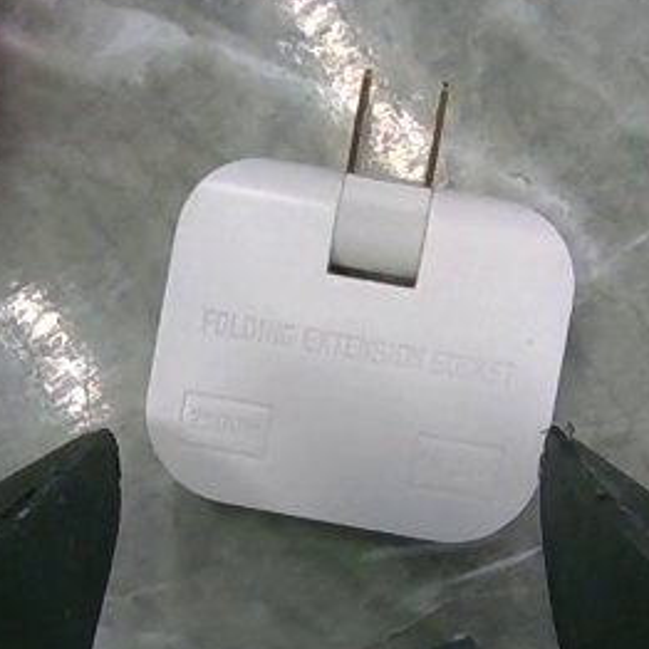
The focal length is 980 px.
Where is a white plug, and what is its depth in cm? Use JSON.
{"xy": [357, 355], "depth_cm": 15.6}
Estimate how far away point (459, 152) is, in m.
0.17
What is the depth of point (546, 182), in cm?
17.0
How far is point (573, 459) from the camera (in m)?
0.13
